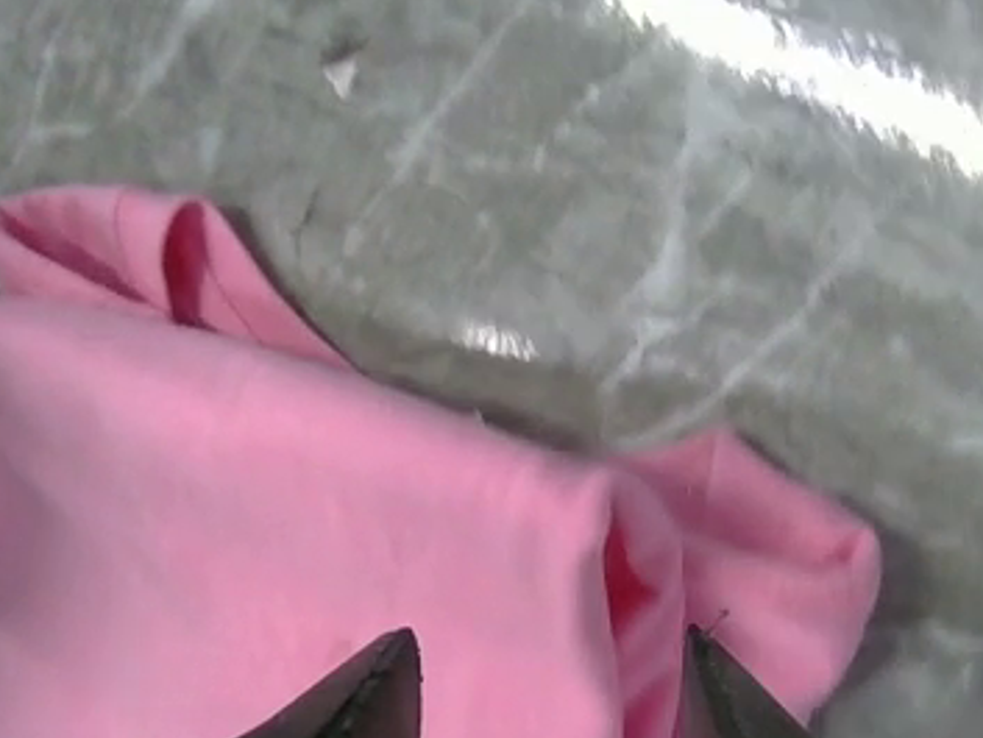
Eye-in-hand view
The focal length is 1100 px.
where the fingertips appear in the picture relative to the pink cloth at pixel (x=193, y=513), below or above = below
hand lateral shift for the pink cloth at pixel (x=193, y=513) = 3 in to the left
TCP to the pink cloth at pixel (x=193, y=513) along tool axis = 3 in
